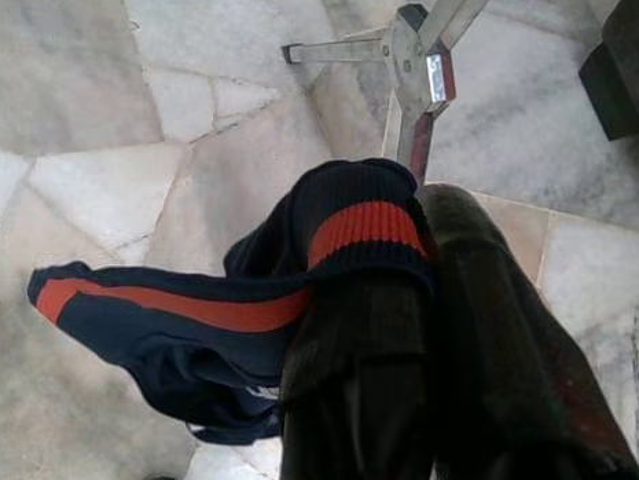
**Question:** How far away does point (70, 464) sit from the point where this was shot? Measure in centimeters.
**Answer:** Depth: 60.5 centimeters.

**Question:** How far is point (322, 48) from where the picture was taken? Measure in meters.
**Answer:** Its depth is about 0.680 meters.

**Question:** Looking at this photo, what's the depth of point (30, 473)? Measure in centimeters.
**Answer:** 59.7 centimeters.

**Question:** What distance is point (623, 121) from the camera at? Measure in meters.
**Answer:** Approximately 0.793 meters.

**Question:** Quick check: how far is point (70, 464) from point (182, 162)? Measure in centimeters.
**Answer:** 36.8 centimeters or so.

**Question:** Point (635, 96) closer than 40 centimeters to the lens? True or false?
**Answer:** false

